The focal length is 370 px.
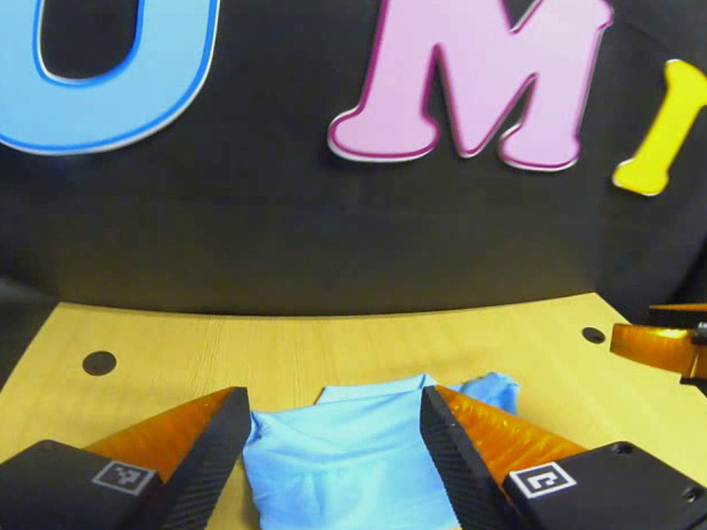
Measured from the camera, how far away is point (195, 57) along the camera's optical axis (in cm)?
24.2

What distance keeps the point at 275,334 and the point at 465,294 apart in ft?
1.03

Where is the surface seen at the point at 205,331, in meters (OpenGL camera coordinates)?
(-0.226, -0.121, -0.526)

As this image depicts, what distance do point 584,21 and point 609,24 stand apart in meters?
0.06

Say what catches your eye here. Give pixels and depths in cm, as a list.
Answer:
- table (340,349): 53.3 cm
- blue shirt (340,474): 33.1 cm

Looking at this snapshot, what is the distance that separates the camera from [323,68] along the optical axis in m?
0.28

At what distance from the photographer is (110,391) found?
1.253 feet

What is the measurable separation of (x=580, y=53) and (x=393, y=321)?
0.54 metres

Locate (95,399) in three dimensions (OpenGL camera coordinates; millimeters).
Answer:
(-333, -213, -361)

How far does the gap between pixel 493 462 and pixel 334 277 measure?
42.1 centimetres

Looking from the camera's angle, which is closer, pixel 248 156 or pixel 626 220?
pixel 248 156

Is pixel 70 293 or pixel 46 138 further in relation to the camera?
pixel 70 293

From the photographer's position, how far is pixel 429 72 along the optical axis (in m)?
0.30

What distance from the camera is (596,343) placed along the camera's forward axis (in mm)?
560

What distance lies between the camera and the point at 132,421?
352 mm

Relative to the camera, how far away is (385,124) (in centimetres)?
33.3

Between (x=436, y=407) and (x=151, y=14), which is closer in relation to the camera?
(x=436, y=407)

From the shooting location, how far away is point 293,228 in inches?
16.14
